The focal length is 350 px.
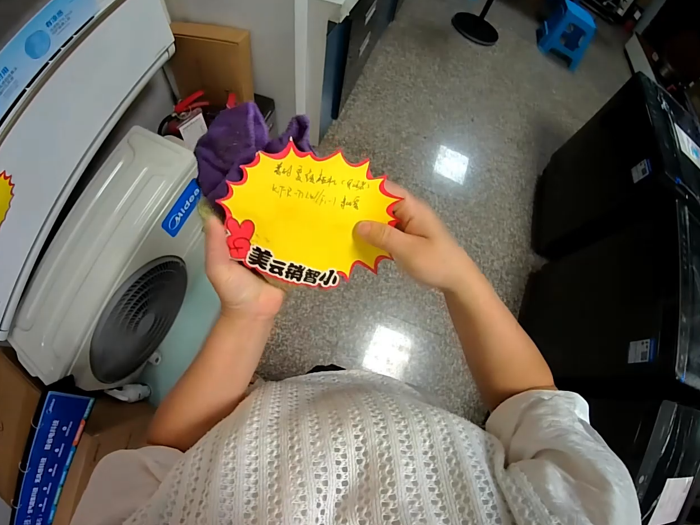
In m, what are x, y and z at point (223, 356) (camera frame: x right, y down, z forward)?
(-0.118, 0.091, 0.305)

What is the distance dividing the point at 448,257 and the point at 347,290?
110.1cm

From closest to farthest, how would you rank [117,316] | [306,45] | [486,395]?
1. [486,395]
2. [117,316]
3. [306,45]

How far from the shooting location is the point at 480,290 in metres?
0.29

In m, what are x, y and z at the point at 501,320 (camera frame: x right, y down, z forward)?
(0.144, 0.054, 0.302)

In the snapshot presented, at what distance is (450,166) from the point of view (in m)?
1.57

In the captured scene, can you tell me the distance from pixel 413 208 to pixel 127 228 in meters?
0.76

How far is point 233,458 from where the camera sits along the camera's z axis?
8.31 inches

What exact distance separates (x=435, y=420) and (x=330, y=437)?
3.34 inches

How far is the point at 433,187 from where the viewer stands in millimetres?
1537

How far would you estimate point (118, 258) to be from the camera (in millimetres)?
715

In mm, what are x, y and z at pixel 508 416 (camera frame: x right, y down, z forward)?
(148, 139, 269)

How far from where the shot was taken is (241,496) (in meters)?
0.18

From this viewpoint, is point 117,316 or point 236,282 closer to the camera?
point 236,282

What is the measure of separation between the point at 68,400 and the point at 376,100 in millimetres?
1761

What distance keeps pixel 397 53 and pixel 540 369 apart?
6.264ft

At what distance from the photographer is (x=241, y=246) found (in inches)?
11.33

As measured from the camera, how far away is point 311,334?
4.334 feet

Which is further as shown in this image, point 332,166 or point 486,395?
point 486,395

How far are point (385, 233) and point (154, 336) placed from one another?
1.05m

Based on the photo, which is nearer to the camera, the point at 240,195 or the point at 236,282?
the point at 240,195

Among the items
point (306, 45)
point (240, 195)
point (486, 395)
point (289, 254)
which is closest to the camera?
point (240, 195)

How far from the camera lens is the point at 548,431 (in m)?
0.21
